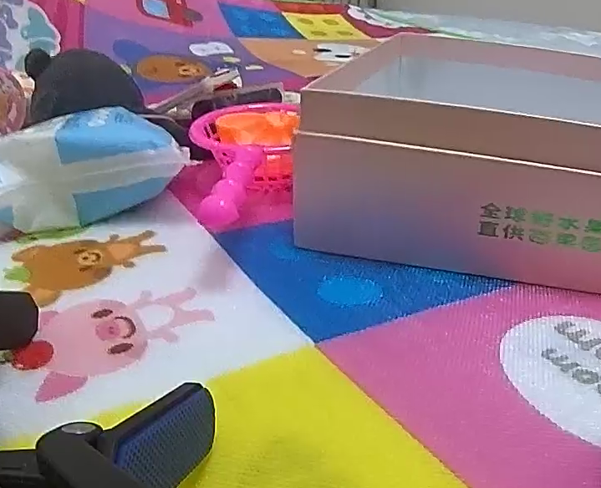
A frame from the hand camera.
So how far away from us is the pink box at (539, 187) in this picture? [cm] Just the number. 21.2
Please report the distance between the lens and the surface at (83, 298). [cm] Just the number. 22.1
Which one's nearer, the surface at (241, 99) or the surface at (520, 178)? surface at (520, 178)
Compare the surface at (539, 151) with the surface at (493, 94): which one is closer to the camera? surface at (539, 151)
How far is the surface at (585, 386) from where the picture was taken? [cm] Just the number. 16.7
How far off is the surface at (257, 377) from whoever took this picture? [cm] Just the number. 17.9
